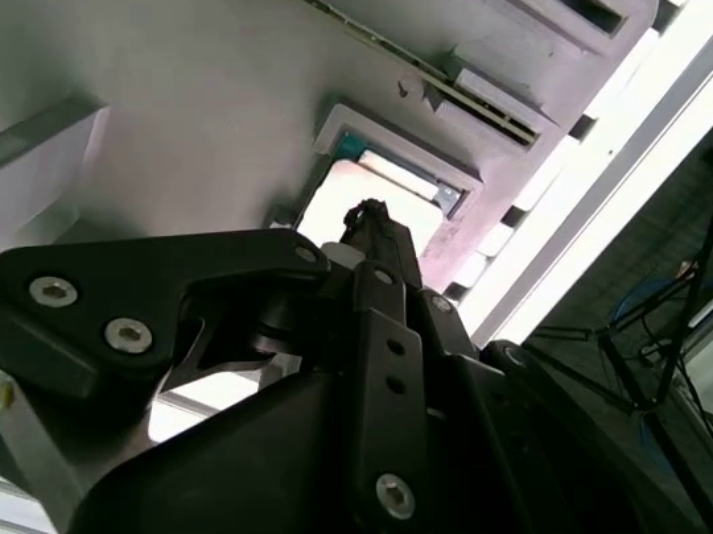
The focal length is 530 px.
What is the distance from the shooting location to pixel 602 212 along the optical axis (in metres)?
0.203

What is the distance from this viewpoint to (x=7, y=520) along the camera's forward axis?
1.028 feet

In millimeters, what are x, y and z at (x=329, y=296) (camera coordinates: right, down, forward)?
(-6, 6, 114)

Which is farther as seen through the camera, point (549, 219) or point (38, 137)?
point (549, 219)

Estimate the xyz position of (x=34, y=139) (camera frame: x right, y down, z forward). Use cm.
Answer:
(-9.1, -3.6, 14.5)

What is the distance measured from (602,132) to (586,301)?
1141mm

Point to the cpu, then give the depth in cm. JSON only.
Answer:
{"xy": [382, 179], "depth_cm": 17.4}

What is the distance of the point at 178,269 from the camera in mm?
92

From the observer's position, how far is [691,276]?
3.425 ft

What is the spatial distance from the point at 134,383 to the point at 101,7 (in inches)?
5.63

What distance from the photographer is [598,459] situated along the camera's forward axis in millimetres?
98

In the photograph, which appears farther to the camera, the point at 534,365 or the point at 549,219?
the point at 549,219

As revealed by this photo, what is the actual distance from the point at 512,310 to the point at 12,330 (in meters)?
0.197

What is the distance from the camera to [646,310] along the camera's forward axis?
1.079m

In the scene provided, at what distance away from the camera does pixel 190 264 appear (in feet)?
0.313

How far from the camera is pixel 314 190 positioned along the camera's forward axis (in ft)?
0.587

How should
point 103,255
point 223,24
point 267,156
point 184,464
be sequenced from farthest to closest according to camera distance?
point 267,156
point 223,24
point 103,255
point 184,464

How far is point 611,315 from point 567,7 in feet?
4.110
